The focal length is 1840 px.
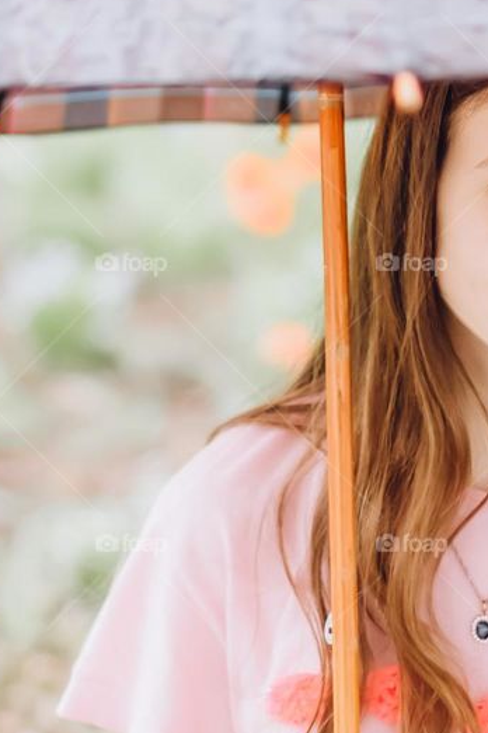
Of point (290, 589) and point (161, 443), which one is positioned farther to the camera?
point (161, 443)

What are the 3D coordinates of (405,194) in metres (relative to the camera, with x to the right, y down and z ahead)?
(0.15, -0.16, 1.74)

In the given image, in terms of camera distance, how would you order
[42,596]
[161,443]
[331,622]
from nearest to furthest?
1. [331,622]
2. [42,596]
3. [161,443]

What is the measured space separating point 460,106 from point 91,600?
104 inches

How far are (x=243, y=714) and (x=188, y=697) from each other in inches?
2.2

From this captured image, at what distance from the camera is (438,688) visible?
1.71m

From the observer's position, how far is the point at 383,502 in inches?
71.8

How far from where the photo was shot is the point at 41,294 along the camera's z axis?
5586 millimetres

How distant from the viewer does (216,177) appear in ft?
19.6

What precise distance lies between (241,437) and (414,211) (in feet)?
1.01

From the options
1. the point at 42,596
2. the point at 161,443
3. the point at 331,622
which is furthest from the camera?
the point at 161,443

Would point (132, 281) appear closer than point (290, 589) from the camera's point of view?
No

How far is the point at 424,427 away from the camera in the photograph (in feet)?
5.93

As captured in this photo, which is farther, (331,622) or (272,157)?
(272,157)

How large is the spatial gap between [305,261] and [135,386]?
69 cm

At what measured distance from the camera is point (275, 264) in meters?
5.81

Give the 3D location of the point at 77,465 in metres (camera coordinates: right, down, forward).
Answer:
(-0.45, 0.27, 5.11)

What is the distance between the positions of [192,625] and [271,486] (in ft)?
0.51

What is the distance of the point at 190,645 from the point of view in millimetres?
1854

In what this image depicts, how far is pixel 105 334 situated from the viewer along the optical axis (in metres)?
5.61

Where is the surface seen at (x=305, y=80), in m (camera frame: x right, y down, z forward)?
(0.03, -0.16, 1.03)

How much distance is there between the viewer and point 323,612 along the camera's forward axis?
180 cm

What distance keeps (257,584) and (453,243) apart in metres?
0.41
